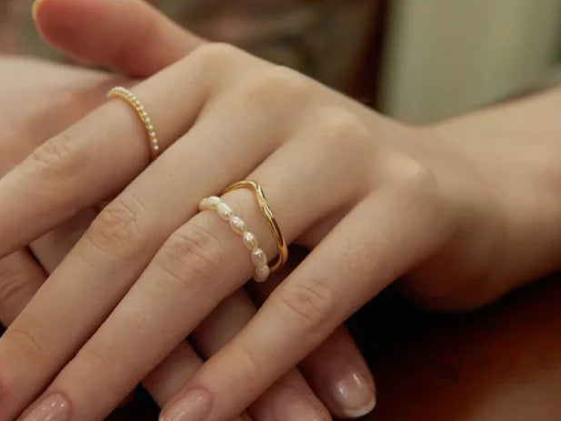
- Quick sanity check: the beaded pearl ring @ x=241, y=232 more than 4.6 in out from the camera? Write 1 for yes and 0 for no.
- 1
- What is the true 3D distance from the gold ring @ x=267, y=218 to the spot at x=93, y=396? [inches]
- Around 1.9 in.
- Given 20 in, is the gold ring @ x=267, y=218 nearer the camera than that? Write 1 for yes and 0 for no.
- 1
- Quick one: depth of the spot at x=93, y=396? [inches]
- Around 9.0 in.
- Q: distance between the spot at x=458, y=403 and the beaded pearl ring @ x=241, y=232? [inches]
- Around 2.2 in.
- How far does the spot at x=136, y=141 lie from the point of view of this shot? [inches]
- Around 10.1 in.
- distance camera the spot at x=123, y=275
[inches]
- Around 9.5 in.
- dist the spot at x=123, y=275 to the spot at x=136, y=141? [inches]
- Around 1.2 in.
